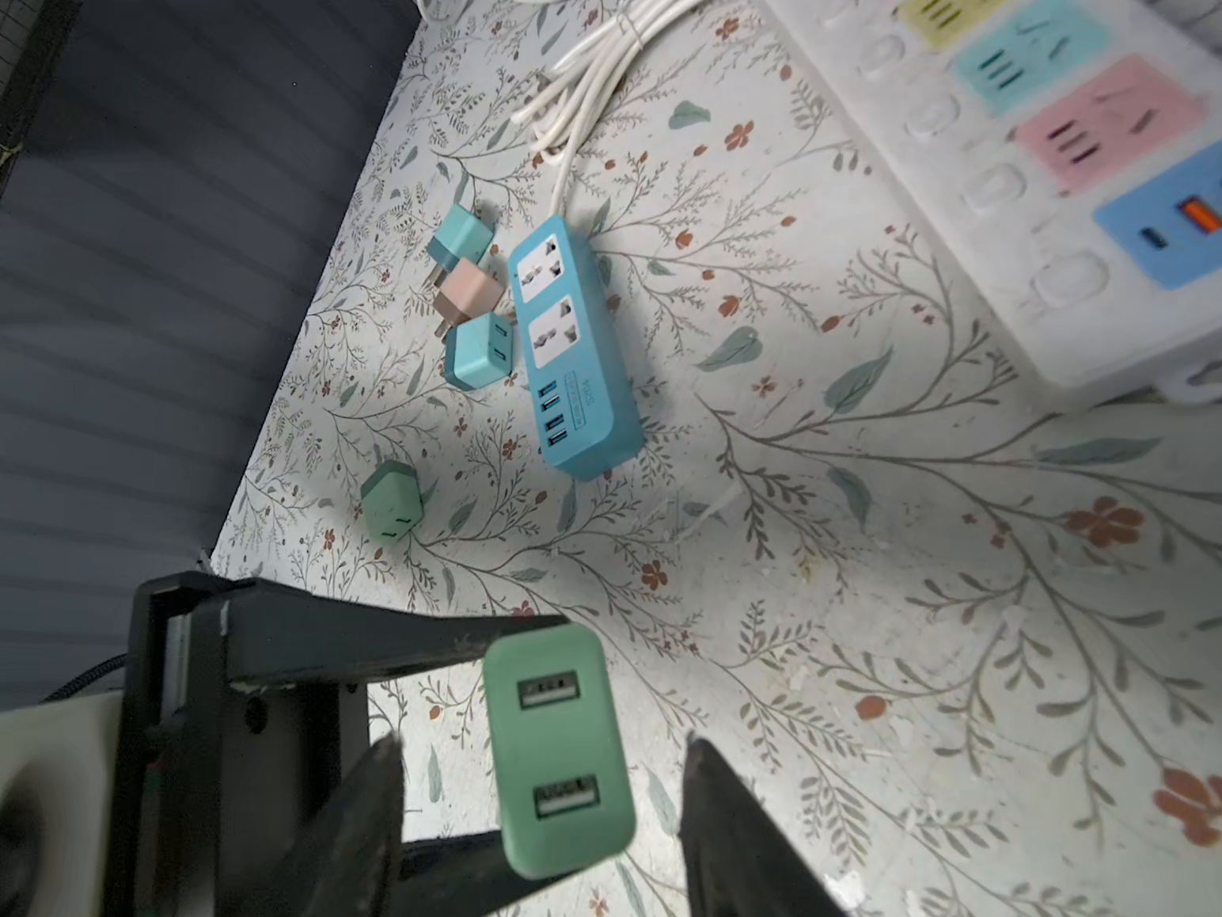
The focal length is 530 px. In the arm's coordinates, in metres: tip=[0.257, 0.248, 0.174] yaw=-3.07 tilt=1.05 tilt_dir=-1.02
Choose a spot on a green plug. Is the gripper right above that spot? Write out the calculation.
Green plug: at (559, 749)
Where the gripper would land: (568, 762)
Gap right in the picture ≈ -0.002 m
Gap up in the picture ≈ 0.002 m
Picture right, in the arm's axes = (cos(yaw), sin(yaw)) = (cos(-3.07), sin(-3.07)) = (-0.997, -0.072)
Picture up, in the arm's axes = (-sin(yaw), cos(yaw)) = (0.072, -0.997)
Move = gap right * picture right + gap up * picture up = -0.002 * (-0.997, -0.072) + 0.002 * (0.072, -0.997) = (0.002, -0.002) m
Goal = tip + move = (0.257, 0.248) + (0.002, -0.002) = (0.259, 0.246) m
Length of the move = sqrt(0.002^2 + (-0.002)^2) = 0.003 m
Lined up (within 0.02 m)? 0.003 < 0.02, so yes
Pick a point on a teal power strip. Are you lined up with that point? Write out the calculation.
Teal power strip: at (574, 353)
Where the gripper would land: (568, 762)
Gap right in the picture ≈ -0.075 m
Gap up in the picture ≈ 0.182 m
Picture right, in the arm's axes = (cos(yaw), sin(yaw)) = (cos(-3.07), sin(-3.07)) = (-0.997, -0.072)
Picture up, in the arm's axes = (-sin(yaw), cos(yaw)) = (0.072, -0.997)
Move = gap right * picture right + gap up * picture up = -0.075 * (-0.997, -0.072) + 0.182 * (0.072, -0.997) = (0.088, -0.176) m
Goal = tip + move = (0.257, 0.248) + (0.088, -0.176) = (0.345, 0.072) m
Length of the move = sqrt(0.088^2 + (-0.176)^2) = 0.197 m
Lined up (within 0.02 m)? 0.197 >= 0.02, so no
